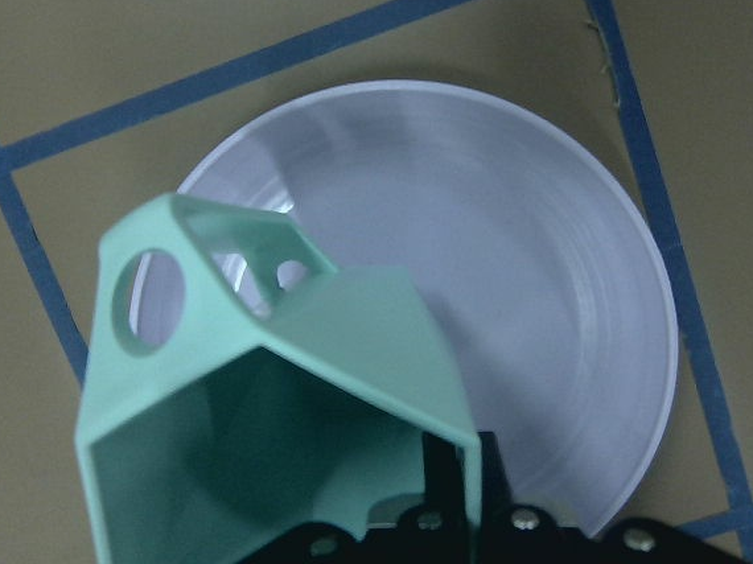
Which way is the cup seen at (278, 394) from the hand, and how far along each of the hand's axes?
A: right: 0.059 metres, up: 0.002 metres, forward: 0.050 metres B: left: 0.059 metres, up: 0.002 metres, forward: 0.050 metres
B
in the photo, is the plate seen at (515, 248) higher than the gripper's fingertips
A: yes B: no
A
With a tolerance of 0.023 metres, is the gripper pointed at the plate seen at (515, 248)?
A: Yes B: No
B
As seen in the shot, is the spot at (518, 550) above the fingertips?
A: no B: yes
A
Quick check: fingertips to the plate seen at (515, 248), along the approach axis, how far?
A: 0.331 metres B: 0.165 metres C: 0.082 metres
C
